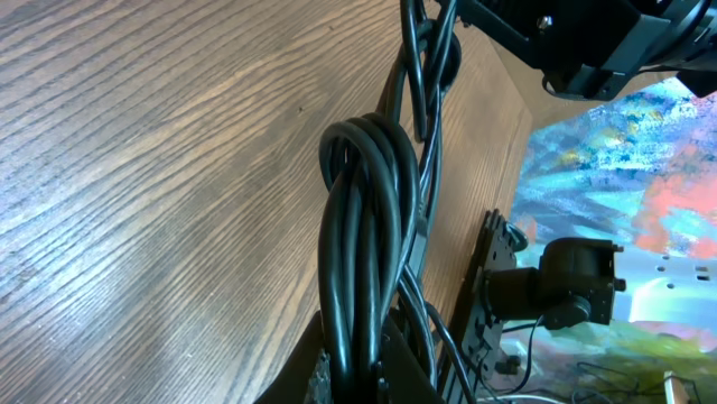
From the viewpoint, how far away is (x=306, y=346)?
73mm

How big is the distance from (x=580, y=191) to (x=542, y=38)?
88.7 centimetres

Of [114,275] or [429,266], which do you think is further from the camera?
[429,266]

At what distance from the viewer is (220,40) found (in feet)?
1.071

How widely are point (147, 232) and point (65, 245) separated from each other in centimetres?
4.5

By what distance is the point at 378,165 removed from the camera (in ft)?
0.286

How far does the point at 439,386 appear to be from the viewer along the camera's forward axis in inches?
15.39

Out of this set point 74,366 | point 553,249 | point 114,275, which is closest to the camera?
point 74,366

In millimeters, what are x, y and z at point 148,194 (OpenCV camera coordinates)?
(-149, -6, 255)

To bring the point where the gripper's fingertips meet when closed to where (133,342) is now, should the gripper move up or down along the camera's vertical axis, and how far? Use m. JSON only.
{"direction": "down", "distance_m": 0.054}

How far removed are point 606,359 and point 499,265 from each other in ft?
3.730

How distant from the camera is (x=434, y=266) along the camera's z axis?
455 millimetres

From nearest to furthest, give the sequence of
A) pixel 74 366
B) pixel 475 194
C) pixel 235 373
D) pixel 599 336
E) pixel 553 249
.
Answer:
pixel 74 366 < pixel 235 373 < pixel 553 249 < pixel 475 194 < pixel 599 336

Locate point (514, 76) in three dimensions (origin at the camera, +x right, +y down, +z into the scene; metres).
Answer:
(0.350, -0.284, 0.820)

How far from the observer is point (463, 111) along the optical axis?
61.5 centimetres

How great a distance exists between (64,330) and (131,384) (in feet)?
0.165

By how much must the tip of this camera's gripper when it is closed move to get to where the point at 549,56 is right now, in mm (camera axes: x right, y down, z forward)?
(102, -111, 98)

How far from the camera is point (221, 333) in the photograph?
26.4cm

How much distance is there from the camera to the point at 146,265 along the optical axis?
0.243 meters

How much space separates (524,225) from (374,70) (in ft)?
2.646

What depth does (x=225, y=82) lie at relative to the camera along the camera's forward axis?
0.320 meters

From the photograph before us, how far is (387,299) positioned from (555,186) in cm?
101.9

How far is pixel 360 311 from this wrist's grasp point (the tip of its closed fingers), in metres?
0.022

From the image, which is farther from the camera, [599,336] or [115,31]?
[599,336]

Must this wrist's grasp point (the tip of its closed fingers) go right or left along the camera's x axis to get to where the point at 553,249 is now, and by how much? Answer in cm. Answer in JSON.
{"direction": "right", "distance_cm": 21.6}

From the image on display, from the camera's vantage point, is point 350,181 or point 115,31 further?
point 115,31

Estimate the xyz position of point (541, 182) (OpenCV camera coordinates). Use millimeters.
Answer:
(486, -54, 970)
